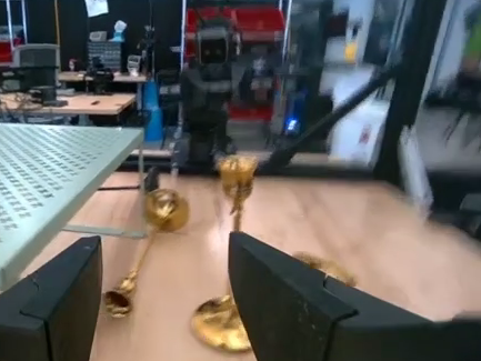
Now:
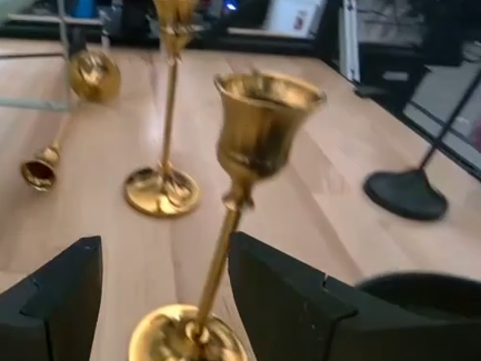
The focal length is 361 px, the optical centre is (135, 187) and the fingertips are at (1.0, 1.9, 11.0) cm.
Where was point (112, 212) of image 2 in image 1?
[182, 344]
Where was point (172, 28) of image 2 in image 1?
[235, 190]
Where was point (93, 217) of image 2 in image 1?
[165, 348]
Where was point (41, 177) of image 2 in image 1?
[119, 305]
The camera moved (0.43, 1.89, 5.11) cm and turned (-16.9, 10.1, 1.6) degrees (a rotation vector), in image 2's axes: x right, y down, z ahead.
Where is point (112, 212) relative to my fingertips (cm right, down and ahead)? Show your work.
Match in image 1: (182, 344)
Lens distortion: small
With the camera's turn undone = (182, 344) rotated by (16.9, -10.1, -1.6) degrees = (119, 228)
Disparity in y = 228 - 212 = 16 px
Pixels from centre = 228 - 187 = 41 px
Depth = (focal length · move down - pixels from centre · move ahead) / disparity = (361 · 1.89 - 41 · 5.11) / 16 = (682.29 - 209.51) / 16 = 472.78 / 16 = 29.5 cm
Right of the camera = (x - centre x) · depth / focal length = (112 - 135) · 29.5 / 361 = -1.9 cm
Down from the camera = (y - centre y) · depth / focal length = (212 - 187) · 29.5 / 361 = 2.0 cm
From the fingertips = (right, down, depth) - fingertips = (-1.9, 2.0, 29.5) - (1.0, 1.9, 11.0) = (-2.9, 0.1, 18.5) cm
If I closed now, would that point be between the fingertips? no
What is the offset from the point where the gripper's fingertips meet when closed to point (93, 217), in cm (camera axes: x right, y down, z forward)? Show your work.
Match in image 1: (165, 348)
Lens distortion: small, but the parallax is too slight for a reliable depth
Depth ≈ 29.6 cm
Right of the camera = (x - centre x) · depth / focal length = (93 - 135) · 29.6 / 361 = -3.4 cm
Down from the camera = (y - centre y) · depth / focal length = (217 - 187) · 29.6 / 361 = 2.5 cm
From the fingertips = (right, down, depth) - fingertips = (-3.4, 2.5, 29.6) - (1.0, 1.9, 11.0) = (-4.4, 0.6, 18.6) cm
If I closed now, would that point be between the fingertips? no
